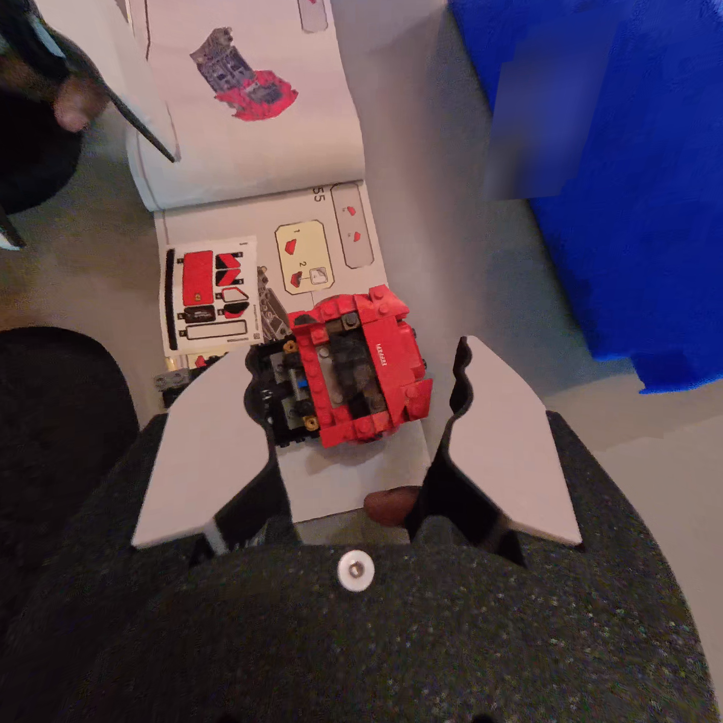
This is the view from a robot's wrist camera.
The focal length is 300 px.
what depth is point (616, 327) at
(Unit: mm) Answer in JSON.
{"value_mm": 143}

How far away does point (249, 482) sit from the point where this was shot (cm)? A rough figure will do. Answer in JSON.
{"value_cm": 7}

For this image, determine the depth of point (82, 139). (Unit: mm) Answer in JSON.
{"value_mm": 191}

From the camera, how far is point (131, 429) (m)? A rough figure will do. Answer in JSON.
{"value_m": 0.16}

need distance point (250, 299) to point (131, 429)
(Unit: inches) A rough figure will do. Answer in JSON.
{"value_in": 4}

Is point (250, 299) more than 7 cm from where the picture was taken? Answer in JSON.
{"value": true}

